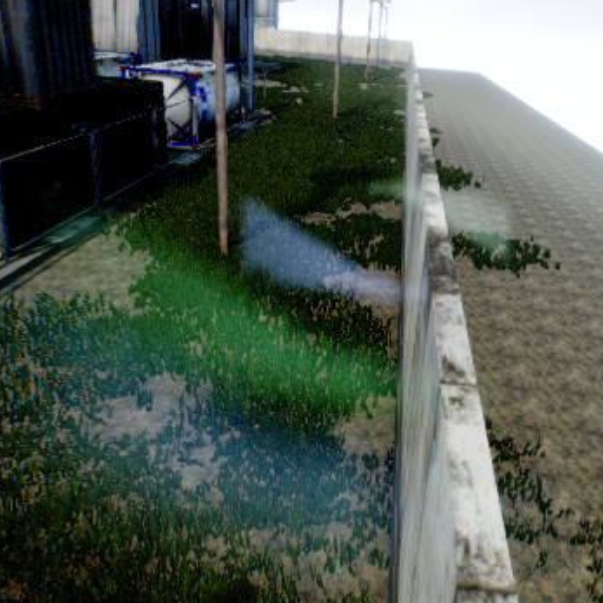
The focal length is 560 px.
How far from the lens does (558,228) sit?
16.7m

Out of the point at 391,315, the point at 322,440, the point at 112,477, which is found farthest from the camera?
the point at 391,315

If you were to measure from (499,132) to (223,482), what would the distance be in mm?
30491

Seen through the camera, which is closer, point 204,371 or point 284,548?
point 284,548

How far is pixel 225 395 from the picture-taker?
844 cm

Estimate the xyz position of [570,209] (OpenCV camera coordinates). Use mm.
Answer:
(9729, -3298, 18559)

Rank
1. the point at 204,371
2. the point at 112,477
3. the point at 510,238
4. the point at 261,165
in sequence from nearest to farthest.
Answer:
the point at 112,477 < the point at 204,371 < the point at 510,238 < the point at 261,165

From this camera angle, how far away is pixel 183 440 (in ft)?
27.8

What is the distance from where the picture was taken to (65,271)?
13.3 metres

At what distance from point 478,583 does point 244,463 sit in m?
6.16

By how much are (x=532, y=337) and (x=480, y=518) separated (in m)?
9.37

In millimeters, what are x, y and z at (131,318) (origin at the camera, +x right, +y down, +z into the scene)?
(-3144, 251, 11461)

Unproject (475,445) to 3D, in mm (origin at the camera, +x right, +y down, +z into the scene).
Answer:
(855, 693, 2701)

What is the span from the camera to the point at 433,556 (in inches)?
113

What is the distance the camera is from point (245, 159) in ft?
71.9

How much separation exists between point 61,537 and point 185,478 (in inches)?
56.8

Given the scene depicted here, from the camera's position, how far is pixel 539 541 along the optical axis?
6.75 m

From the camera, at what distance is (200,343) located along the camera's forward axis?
35.1 ft

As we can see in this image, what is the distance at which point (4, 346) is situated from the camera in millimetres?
10291

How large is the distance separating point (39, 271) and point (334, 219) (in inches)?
304

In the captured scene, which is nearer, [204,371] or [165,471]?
[165,471]

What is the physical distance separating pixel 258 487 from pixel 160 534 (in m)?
1.16

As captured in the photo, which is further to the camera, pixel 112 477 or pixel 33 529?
pixel 112 477
